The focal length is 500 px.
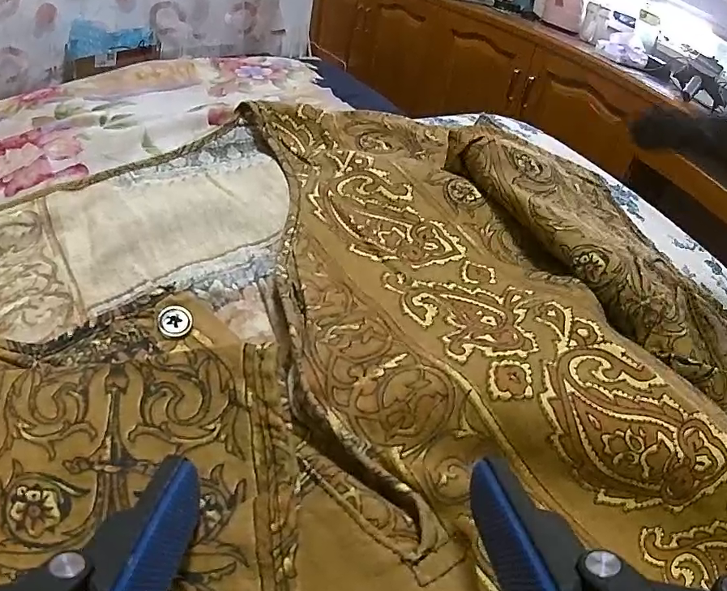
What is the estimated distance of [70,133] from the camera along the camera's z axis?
821 millimetres

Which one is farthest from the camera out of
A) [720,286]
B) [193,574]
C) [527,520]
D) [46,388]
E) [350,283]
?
[720,286]

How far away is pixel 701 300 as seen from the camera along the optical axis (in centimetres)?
19.0

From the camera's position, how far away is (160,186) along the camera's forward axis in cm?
21.8

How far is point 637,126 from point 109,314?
23.4 cm

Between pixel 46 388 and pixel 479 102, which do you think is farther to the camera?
pixel 479 102

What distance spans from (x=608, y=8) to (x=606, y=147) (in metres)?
0.566

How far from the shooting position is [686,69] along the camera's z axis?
1.069m

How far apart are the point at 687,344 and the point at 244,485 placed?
0.565ft

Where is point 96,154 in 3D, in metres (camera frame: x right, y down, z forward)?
(-0.472, -0.262, 0.776)

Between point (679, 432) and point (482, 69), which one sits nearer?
point (679, 432)

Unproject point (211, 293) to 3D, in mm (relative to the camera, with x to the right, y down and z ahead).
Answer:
(-55, -1, 175)

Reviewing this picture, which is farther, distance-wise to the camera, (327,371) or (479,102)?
(479,102)

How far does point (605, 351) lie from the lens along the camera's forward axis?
16.0 cm

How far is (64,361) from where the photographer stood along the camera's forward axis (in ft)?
0.460

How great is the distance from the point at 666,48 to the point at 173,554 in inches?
67.38

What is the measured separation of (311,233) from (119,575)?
0.545 feet

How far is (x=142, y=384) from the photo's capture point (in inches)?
5.40

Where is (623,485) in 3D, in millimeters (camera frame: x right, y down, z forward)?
(86, 60, 137)

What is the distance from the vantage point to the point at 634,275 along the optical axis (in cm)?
18.7

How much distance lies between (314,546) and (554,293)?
0.135 m

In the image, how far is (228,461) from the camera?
0.126 m

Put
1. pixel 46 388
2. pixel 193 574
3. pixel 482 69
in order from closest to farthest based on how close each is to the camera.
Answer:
pixel 193 574 → pixel 46 388 → pixel 482 69
